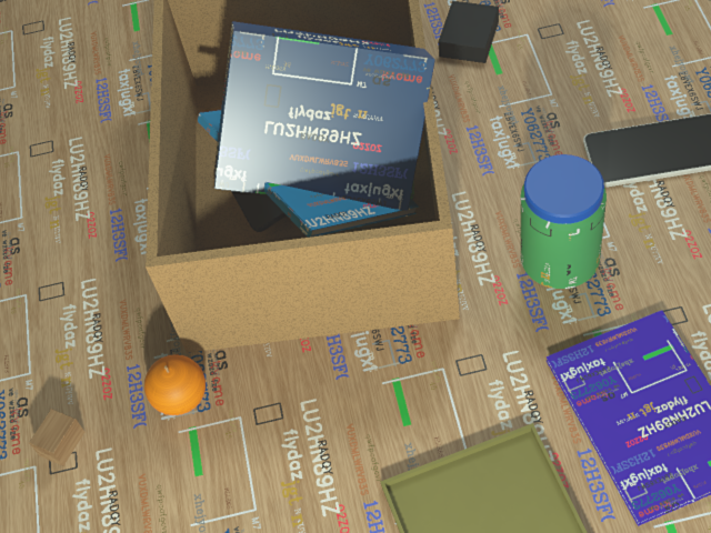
A straight line from pixel <282, 48> to the box at <468, 31> would be 0.36 meters long.
Judging by eye, the box at <468, 31> is 1.46 meters from the camera.
Relative to the camera, the jar at <562, 221> sits at a depth of 1.17 meters.
Along the camera's viewing axis, the phone at <659, 150> is 1.35 meters out.
Along the camera's viewing axis, pixel <282, 48> is 1.18 meters out.
The segment joining the block at <57, 436> and the phone at <659, 150> has a length of 0.74 meters.
